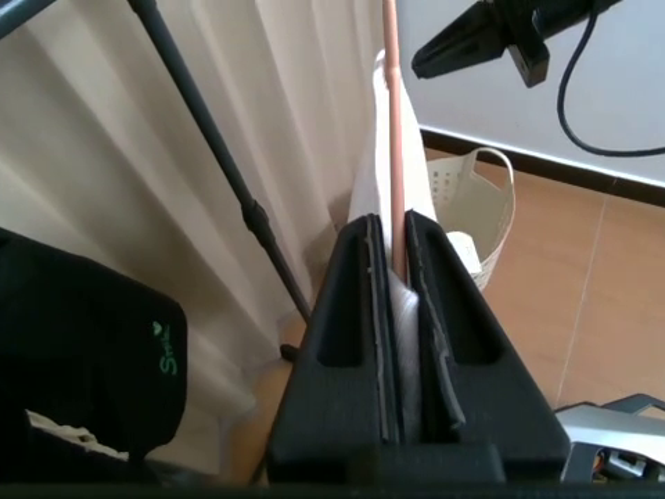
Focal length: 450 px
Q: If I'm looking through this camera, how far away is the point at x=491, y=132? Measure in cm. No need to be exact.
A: 161 cm
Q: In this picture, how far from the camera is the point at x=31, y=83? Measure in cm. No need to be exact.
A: 54 cm
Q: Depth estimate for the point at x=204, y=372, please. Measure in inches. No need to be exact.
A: 41 in
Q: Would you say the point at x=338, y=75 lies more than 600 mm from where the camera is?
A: yes
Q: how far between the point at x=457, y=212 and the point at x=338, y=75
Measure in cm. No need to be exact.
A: 60 cm
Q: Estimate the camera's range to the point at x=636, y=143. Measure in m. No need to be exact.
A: 1.34 m
